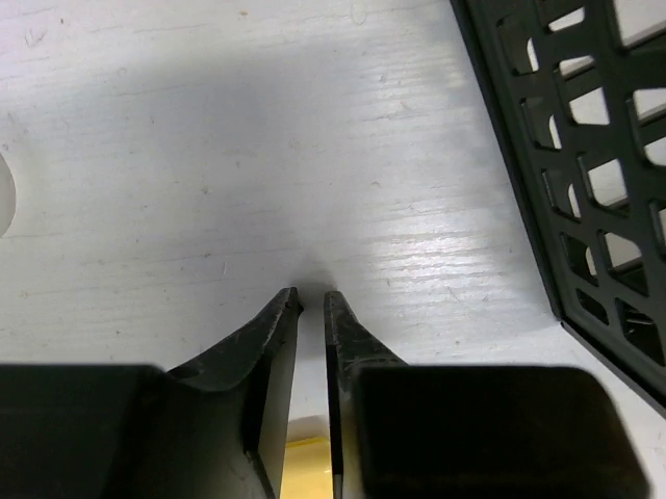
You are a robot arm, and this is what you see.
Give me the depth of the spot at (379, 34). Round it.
12 centimeters
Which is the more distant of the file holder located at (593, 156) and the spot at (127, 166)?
The spot at (127, 166)
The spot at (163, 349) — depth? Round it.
16 centimeters
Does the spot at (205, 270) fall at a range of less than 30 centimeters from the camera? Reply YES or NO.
YES
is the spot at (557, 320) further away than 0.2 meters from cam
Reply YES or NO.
NO
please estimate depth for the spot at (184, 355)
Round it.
16 centimeters
